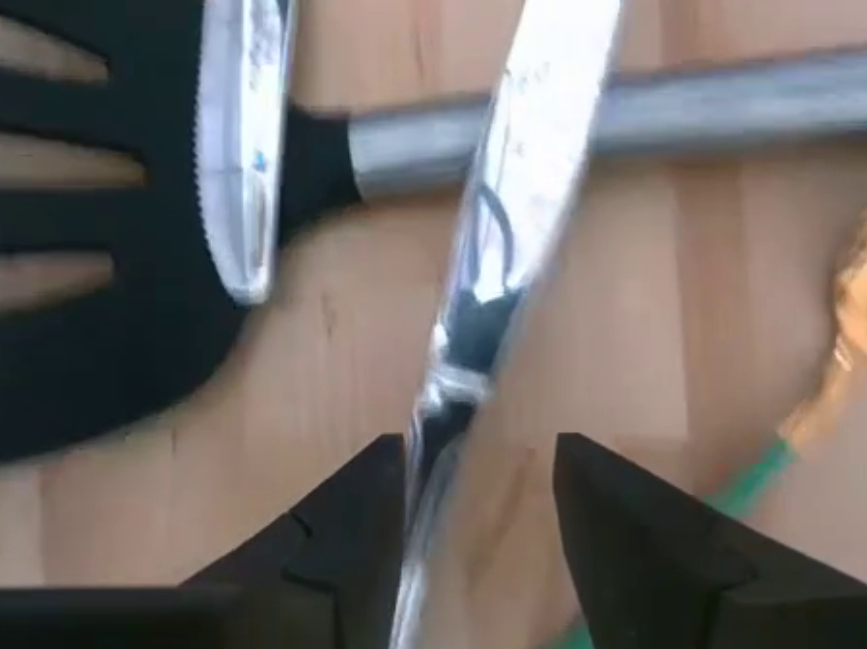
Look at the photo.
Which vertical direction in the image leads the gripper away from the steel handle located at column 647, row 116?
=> Down
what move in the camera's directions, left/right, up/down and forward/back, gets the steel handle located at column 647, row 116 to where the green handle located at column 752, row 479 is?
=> Right by 2.4 centimetres; down by 7.0 centimetres; forward by 0.8 centimetres
